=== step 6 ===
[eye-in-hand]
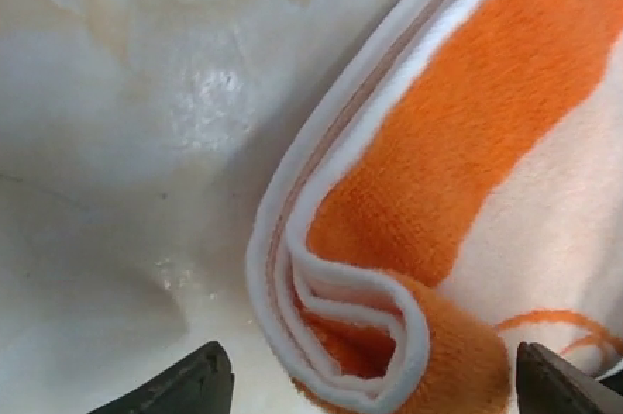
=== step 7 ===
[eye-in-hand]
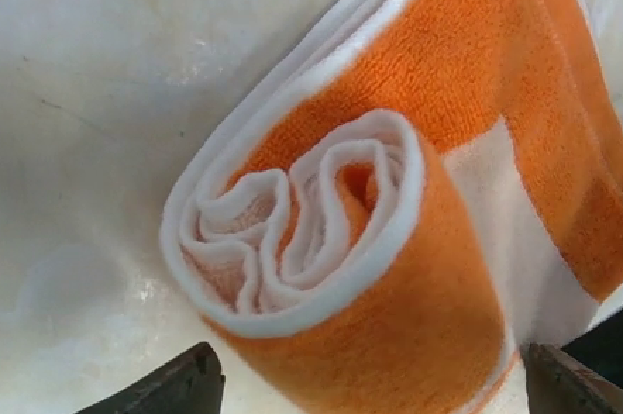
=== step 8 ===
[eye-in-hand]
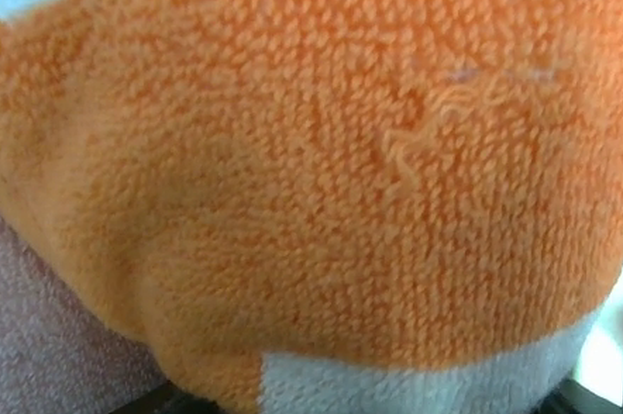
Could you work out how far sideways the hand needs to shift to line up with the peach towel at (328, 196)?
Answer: left by 0.5 cm
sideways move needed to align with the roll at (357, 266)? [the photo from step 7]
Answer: left by 0.3 cm
